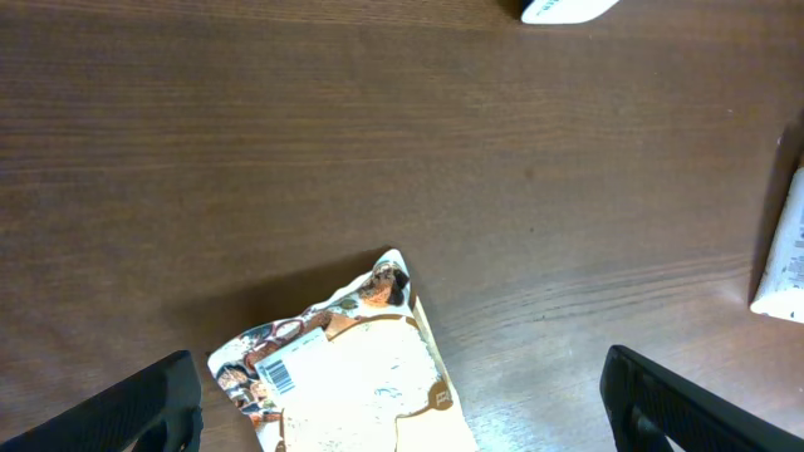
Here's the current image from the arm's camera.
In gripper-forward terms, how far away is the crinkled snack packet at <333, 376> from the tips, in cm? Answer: Something like 14.2 cm.
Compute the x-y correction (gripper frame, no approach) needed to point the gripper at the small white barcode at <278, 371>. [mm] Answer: To line the gripper up with the small white barcode at <278, 371> in its own frame, it should move 84 mm to the left and 134 mm down.
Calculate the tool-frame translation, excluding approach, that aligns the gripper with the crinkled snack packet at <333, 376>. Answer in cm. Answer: Shift 5.0 cm to the left and 15.1 cm down.
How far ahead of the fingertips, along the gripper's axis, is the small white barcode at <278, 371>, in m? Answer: Close to 0.130 m.
